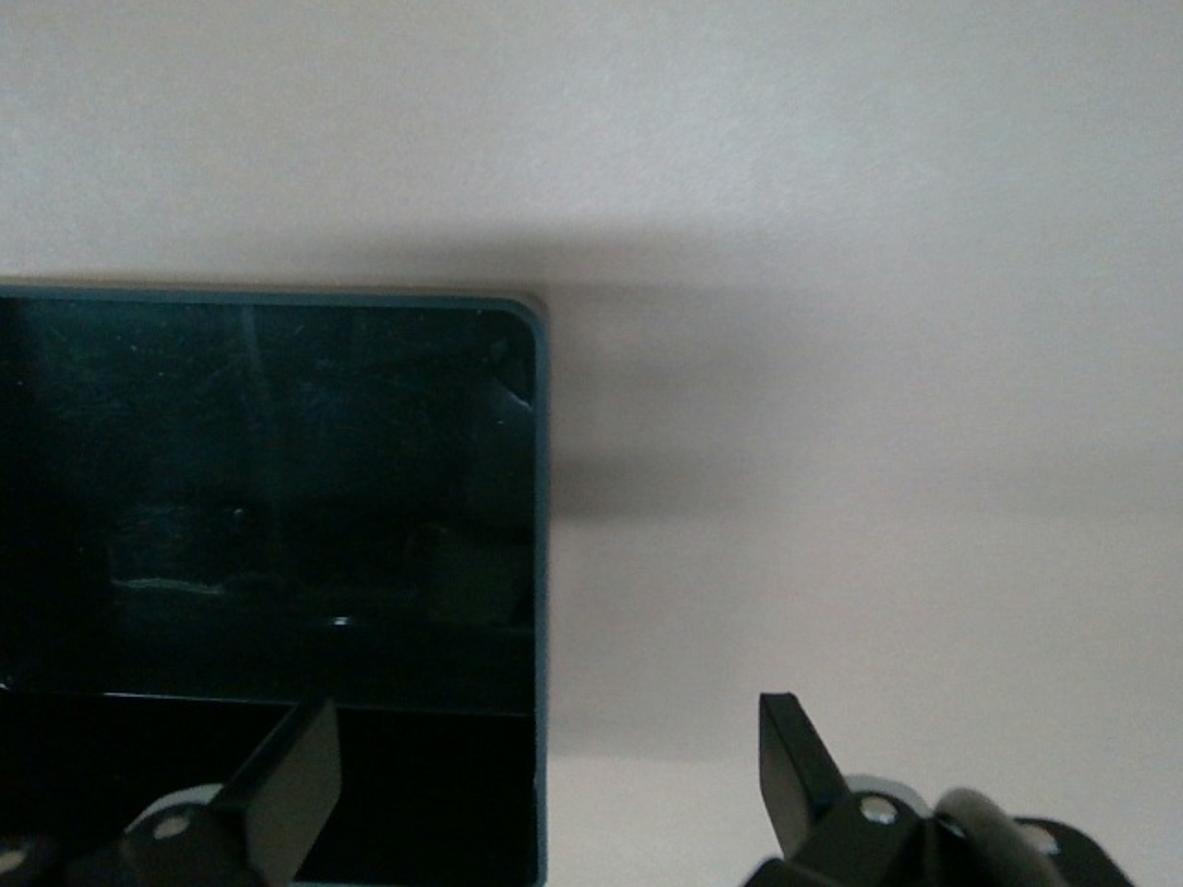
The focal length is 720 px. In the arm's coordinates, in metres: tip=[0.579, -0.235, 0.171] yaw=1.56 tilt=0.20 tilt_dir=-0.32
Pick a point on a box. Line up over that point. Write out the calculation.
Box: pixel (272, 503)
Going straight down, the gripper lands at: (593, 455)
Error right in the image ≈ -0.159 m
Error up in the image ≈ -0.026 m
Image right, in the arm's axes = (cos(yaw), sin(yaw)) = (cos(1.56), sin(1.56)) = (0.011, 1.000)
Image up, in the arm's axes = (-sin(yaw), cos(yaw)) = (-1.000, 0.011)
Move = error right × image right + error up × image up = -0.159 × (0.011, 1.000) + (-0.026) × (-1.000, 0.011) = (0.024, -0.159) m
New position = tip + move = (0.579, -0.235) + (0.024, -0.159) = (0.603, -0.394) m
Length of the move = √(0.024² + (-0.159)²) = 0.161 m
Lined up to begin with (within 0.02 m)? 0.161 ≥ 0.02, so no
